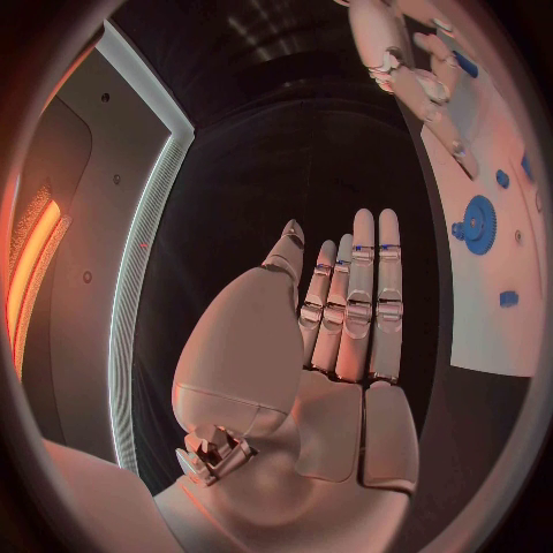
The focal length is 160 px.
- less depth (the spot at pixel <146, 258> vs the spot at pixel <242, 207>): The spot at pixel <242, 207>
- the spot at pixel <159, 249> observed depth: 92.9 cm
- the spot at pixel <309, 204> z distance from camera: 54.3 cm
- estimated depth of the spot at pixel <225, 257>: 63.5 cm
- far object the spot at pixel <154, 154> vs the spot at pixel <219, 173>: The spot at pixel <154, 154>
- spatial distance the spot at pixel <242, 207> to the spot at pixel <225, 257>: 19.8 cm
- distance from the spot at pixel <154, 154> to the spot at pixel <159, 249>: 81.5 cm
